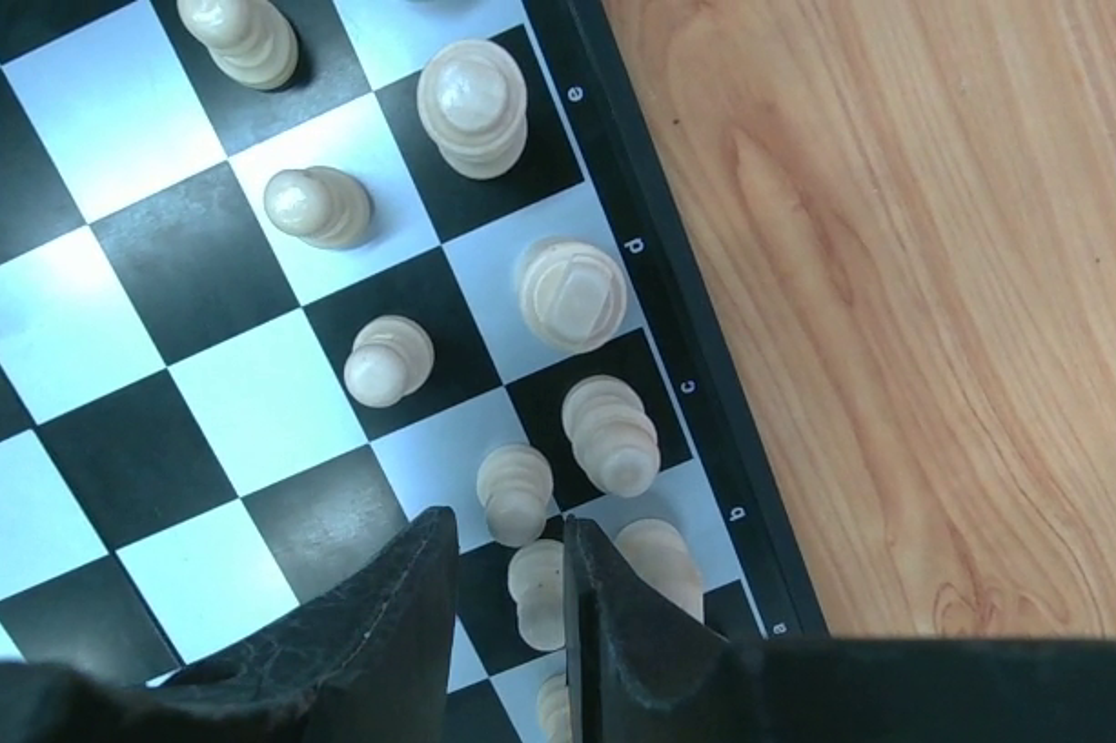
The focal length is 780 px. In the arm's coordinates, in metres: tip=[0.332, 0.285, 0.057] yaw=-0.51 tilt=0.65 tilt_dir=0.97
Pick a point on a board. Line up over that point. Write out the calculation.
Board: pixel (110, 490)
Where the gripper would land: (506, 513)
Error right in the picture ≈ -0.086 m
Error up in the picture ≈ 0.002 m
Picture right, in the arm's axes = (cos(yaw), sin(yaw)) = (cos(-0.51), sin(-0.51)) = (0.873, -0.488)
Picture up, in the arm's axes = (-sin(yaw), cos(yaw)) = (0.488, 0.873)
Move = error right × picture right + error up × picture up = -0.086 × (0.873, -0.488) + 0.002 × (0.488, 0.873) = (-0.074, 0.044) m
New position = tip + move = (0.332, 0.285) + (-0.074, 0.044) = (0.258, 0.329) m
Length of the move = √((-0.074)² + 0.044²) = 0.086 m
Already lined up (within 0.02 m)? 0.086 ≥ 0.02, so no
